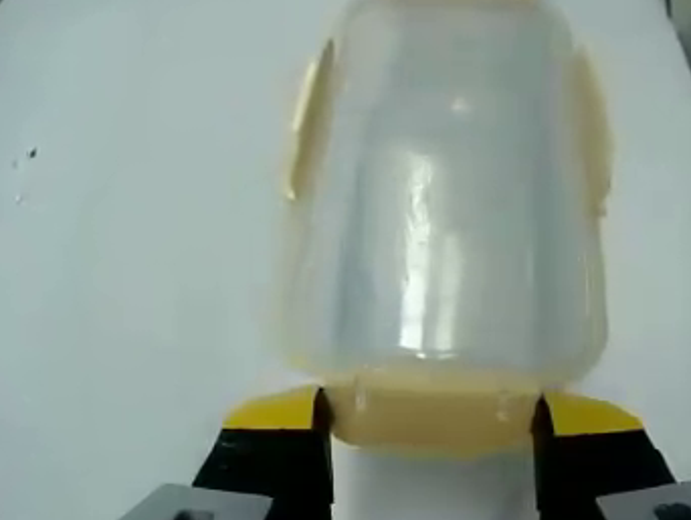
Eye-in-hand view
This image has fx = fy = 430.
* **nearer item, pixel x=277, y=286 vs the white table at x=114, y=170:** Pixel x=277, y=286
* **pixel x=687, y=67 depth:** 8.6 inches
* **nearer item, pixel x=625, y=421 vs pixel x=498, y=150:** Pixel x=625, y=421
